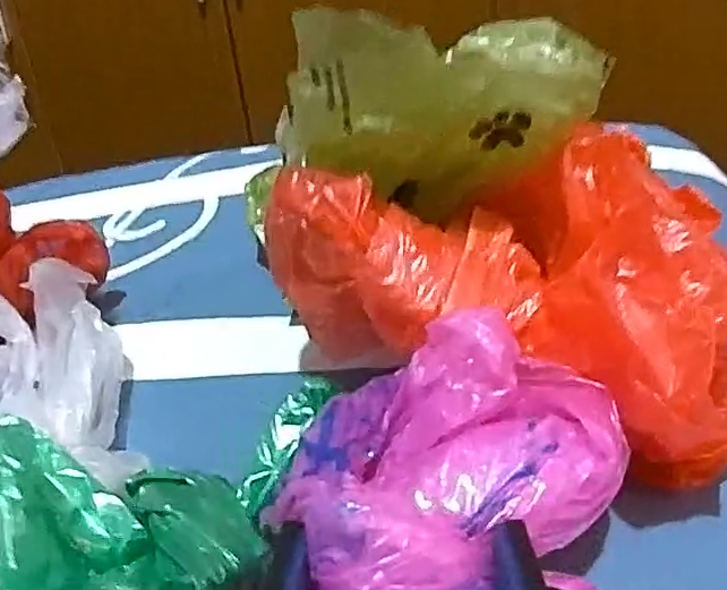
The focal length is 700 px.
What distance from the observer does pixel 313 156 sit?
0.598ft

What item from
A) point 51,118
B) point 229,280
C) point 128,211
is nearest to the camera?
point 229,280

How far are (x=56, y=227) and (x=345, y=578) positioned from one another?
0.200 m

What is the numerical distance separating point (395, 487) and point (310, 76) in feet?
0.338

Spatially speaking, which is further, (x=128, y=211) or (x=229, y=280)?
(x=128, y=211)

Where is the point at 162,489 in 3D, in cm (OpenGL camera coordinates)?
(-4.3, -4.0, -13.9)

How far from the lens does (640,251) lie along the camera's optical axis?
0.152 metres

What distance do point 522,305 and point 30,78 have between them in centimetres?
115.1

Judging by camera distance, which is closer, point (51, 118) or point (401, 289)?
point (401, 289)

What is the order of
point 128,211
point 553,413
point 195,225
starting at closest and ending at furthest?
point 553,413
point 195,225
point 128,211

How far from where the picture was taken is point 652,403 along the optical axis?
0.134m

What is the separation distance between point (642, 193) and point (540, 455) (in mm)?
75

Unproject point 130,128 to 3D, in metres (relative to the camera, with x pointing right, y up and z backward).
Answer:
(-0.384, 0.281, -1.088)

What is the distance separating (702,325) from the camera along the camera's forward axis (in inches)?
5.48

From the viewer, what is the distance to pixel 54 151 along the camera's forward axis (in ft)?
3.736

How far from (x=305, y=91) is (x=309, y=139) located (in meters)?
0.013

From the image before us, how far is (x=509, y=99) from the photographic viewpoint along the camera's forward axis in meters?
0.170

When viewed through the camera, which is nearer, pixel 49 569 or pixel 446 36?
pixel 49 569

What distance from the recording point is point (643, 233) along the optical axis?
0.154m

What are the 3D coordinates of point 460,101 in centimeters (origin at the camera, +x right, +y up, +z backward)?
(2.4, 4.9, -16.9)

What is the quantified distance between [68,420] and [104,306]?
102 mm

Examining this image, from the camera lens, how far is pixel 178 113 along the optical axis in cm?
106.0

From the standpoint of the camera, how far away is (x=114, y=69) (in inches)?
40.54
